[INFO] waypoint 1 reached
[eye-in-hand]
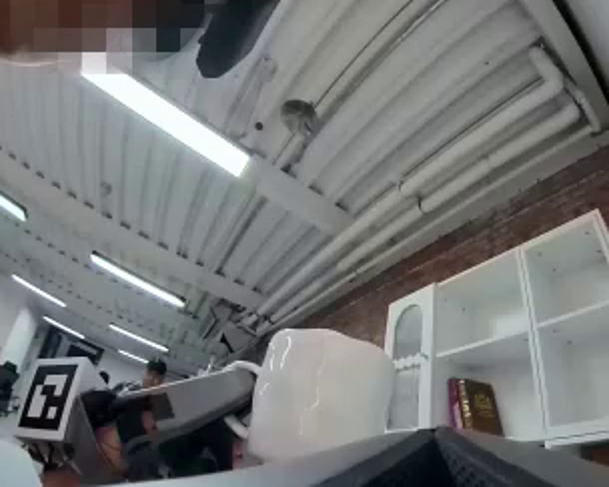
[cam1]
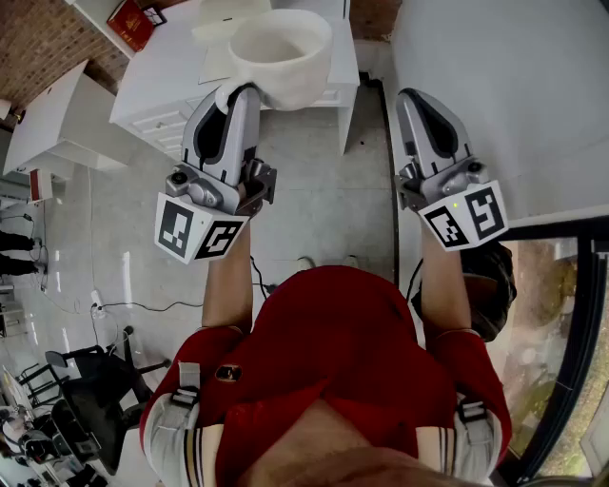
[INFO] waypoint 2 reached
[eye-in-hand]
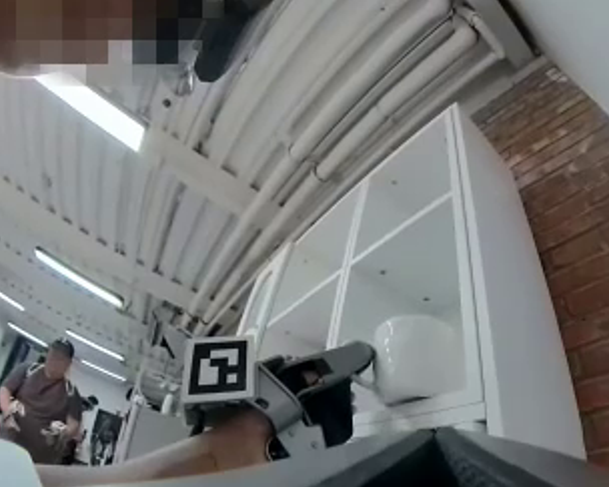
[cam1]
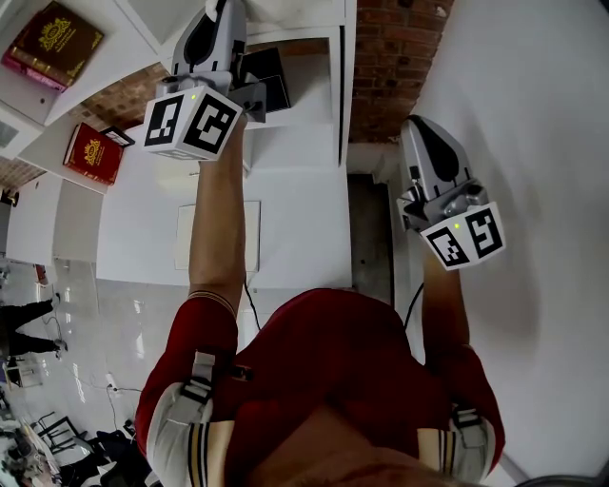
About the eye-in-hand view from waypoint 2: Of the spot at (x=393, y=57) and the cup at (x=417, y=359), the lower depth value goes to the cup at (x=417, y=359).
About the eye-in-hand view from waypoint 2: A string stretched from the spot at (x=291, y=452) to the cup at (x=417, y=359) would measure 0.15 meters.
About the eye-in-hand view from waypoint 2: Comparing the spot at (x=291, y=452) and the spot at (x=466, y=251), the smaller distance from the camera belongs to the spot at (x=291, y=452).
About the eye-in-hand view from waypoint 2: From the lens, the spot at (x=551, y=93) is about 0.77 meters away.
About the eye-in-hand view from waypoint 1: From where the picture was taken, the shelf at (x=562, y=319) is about 0.61 meters away.
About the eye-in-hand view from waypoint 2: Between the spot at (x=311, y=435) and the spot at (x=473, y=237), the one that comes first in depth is the spot at (x=311, y=435).
